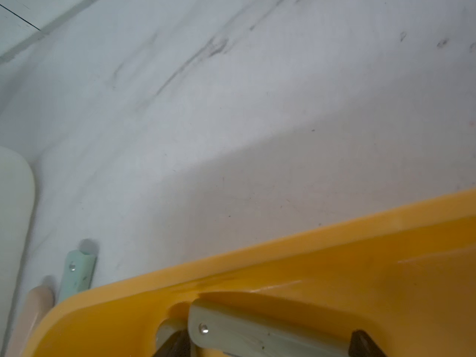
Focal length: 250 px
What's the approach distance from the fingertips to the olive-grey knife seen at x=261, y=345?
approximately 0.006m
